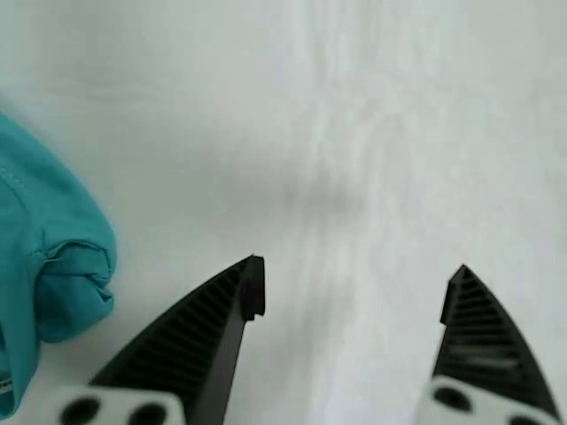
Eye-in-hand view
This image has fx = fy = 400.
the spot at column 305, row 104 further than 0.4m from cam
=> No.
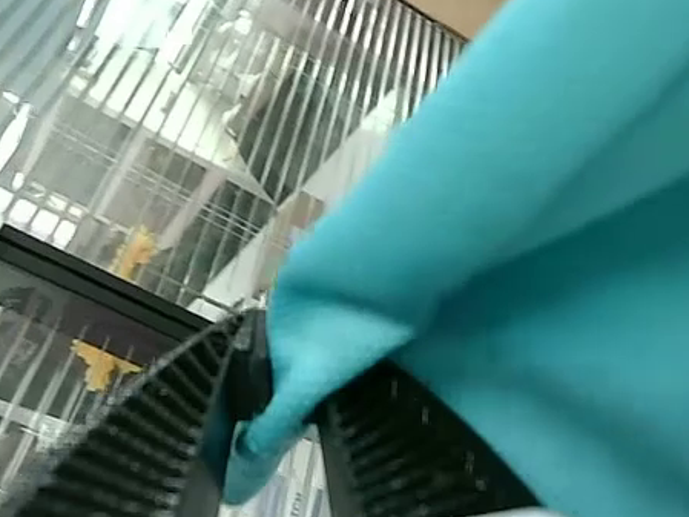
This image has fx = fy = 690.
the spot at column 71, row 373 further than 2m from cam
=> No.
